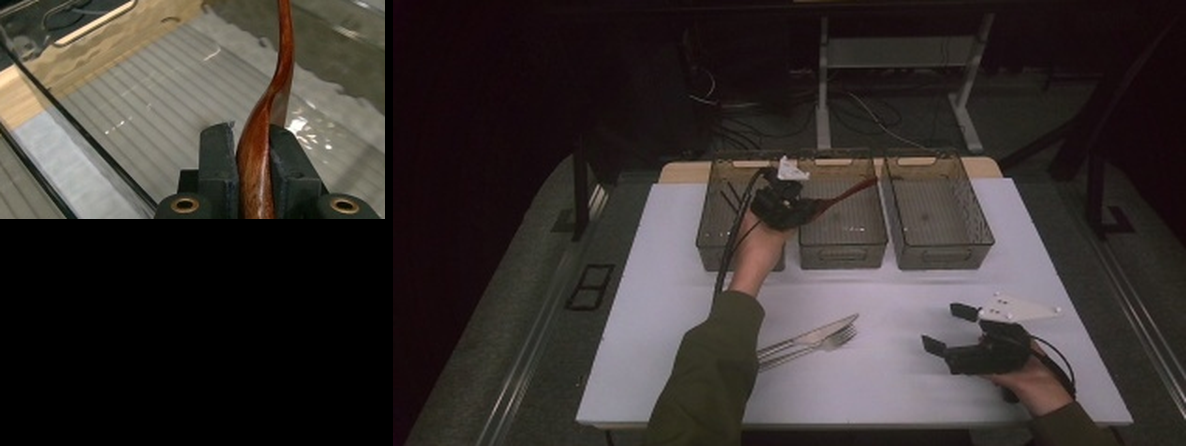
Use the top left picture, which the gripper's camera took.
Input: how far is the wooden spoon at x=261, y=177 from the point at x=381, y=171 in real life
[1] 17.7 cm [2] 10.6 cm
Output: 1
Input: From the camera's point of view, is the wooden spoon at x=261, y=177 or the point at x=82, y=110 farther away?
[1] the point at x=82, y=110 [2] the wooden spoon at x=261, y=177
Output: 1
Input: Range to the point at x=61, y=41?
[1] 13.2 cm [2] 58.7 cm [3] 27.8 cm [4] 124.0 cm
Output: 3
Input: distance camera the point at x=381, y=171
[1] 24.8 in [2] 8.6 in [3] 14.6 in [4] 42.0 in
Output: 2
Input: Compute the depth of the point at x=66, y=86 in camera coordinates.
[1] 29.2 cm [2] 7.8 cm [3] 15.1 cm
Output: 1
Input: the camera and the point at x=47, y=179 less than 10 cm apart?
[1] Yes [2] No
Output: 2
